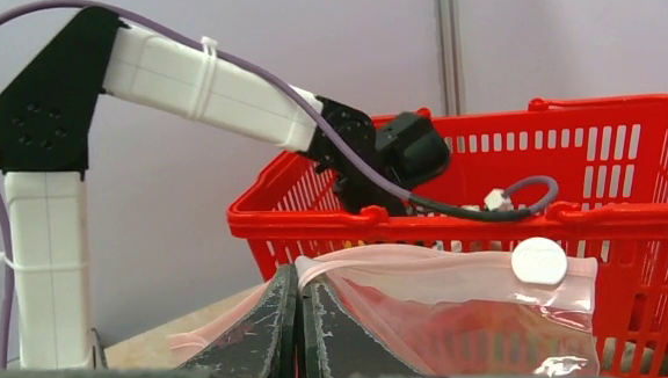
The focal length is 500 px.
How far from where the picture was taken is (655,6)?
0.647m

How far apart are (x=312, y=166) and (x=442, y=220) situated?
28.6 centimetres

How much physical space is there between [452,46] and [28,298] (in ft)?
2.649

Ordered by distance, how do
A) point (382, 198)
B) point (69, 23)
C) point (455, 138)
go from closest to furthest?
point (69, 23)
point (382, 198)
point (455, 138)

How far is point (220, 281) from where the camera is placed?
0.844m

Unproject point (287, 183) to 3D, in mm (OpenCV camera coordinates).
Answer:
(-55, -6, 585)

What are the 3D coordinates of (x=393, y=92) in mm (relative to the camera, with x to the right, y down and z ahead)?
(108, -176, 928)

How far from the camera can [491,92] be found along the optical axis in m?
0.917

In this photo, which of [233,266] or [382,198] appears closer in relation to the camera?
[382,198]

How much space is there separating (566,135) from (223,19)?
0.503m

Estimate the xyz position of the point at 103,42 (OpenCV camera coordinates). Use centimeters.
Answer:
(-16.2, -10.3, 34.9)

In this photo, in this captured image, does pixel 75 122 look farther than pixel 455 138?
No

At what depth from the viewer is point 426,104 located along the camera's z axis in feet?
3.201

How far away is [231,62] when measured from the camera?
41.1 cm

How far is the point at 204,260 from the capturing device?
32.29 inches

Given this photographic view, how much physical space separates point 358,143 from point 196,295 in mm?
494

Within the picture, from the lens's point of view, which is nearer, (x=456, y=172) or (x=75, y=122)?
(x=75, y=122)

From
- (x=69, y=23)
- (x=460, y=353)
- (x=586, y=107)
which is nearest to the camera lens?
(x=460, y=353)

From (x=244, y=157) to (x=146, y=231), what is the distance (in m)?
0.191

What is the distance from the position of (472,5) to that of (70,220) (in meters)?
0.763

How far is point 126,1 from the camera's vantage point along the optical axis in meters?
0.673

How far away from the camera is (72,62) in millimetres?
343

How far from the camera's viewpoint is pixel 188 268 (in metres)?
0.809
